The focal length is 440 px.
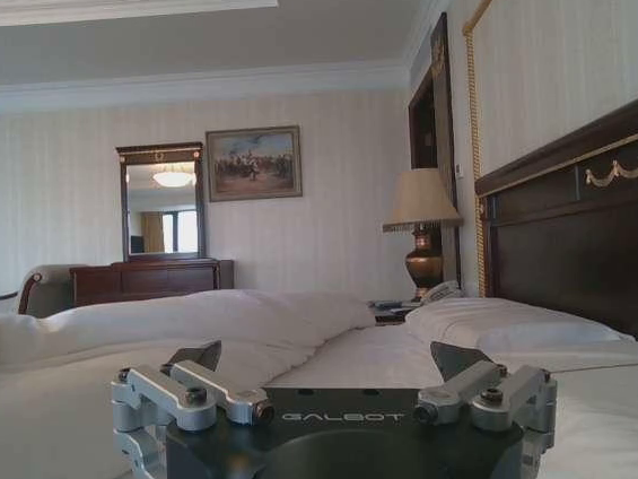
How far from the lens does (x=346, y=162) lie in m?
3.72

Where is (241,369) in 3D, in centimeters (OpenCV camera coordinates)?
(-16.8, 28.1, 94.2)

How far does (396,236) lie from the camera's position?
12.121 ft

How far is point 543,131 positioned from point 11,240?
406.1cm

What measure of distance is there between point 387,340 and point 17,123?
12.627 feet

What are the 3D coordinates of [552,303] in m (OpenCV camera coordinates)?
(0.742, 0.203, 1.415)

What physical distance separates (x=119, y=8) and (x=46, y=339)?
2727mm

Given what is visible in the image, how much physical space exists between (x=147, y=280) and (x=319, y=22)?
7.237ft

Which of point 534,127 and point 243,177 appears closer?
point 534,127

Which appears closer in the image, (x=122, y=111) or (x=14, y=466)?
(x=14, y=466)

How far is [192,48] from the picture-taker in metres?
3.26

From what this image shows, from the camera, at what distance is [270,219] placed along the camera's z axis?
12.171 ft

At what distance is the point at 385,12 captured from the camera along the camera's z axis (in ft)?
9.82

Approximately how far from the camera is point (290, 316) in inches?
47.55

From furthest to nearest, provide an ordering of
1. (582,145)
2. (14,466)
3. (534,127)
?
1. (534,127)
2. (582,145)
3. (14,466)

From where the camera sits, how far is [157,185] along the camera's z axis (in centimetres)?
369.3

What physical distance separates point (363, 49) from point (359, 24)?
366 millimetres

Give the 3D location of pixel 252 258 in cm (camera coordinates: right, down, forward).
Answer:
(-55.9, 15.7, 369.8)

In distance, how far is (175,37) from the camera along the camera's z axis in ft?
10.16

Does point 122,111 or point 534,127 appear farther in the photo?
point 122,111

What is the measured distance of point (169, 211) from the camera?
369.2 cm

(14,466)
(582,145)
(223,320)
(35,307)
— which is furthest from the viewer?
(35,307)

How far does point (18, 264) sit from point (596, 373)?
4260mm
